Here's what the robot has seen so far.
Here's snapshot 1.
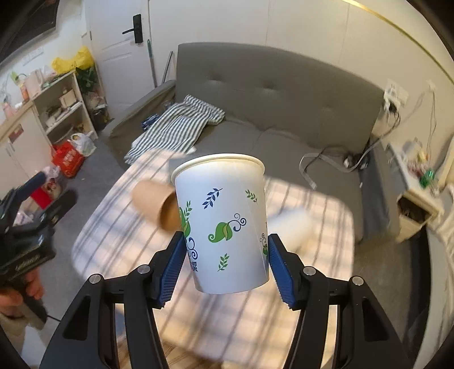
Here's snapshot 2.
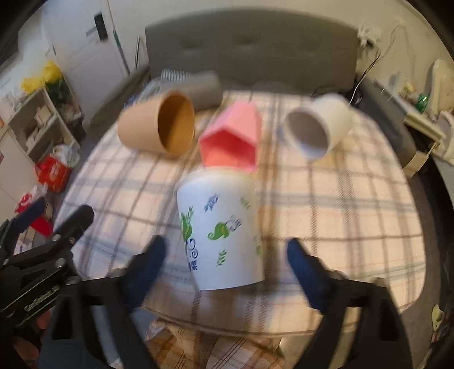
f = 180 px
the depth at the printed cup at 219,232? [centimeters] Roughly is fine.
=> 11 centimetres.
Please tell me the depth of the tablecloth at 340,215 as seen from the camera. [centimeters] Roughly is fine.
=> 16 centimetres.
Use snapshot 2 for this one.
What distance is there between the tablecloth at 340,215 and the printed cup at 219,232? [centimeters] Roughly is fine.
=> 14 centimetres.
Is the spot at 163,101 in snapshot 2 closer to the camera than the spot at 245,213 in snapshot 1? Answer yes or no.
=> No.
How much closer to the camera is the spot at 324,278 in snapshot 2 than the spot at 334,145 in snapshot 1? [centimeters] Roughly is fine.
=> 71 centimetres.
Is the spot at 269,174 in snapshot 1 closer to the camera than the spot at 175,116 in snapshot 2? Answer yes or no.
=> No.
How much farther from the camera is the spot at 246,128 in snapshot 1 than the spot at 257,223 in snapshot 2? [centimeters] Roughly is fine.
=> 76 centimetres.
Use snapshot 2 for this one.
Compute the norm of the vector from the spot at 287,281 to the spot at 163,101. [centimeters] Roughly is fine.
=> 22 centimetres.
